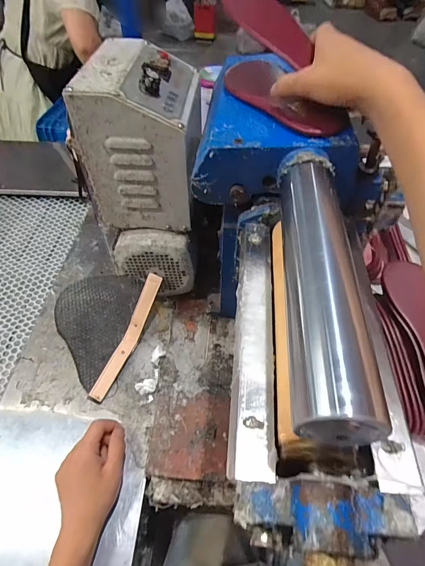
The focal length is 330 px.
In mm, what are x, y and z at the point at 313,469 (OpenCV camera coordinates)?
(70, 130, 231)

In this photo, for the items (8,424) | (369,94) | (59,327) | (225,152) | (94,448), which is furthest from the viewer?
(59,327)

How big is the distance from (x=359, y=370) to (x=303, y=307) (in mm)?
56

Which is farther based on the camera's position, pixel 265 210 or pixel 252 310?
pixel 265 210

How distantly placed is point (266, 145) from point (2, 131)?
1.282m

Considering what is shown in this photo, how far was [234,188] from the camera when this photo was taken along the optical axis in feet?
1.246

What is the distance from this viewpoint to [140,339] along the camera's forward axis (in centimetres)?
58.6

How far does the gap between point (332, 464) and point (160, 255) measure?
377mm

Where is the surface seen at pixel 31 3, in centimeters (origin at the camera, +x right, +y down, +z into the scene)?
(-52.6, -81.2, 96.0)

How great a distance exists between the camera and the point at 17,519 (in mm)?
432

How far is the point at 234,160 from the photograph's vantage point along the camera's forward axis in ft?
1.186

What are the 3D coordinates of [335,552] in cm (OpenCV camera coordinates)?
(7.0, 15.5, 19.0)

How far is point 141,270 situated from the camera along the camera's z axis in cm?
55.7

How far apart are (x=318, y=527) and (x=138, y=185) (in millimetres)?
424

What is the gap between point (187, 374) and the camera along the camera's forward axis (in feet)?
1.749

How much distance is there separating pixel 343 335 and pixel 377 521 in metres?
0.117

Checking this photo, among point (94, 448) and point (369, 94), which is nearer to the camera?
point (369, 94)

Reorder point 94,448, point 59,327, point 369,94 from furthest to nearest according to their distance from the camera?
point 59,327 → point 94,448 → point 369,94

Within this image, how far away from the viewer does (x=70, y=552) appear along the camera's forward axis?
0.369 m

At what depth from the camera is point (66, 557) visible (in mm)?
367

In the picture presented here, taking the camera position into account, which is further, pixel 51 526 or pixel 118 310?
pixel 118 310

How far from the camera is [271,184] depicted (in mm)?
377

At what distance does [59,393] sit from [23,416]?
0.186 ft
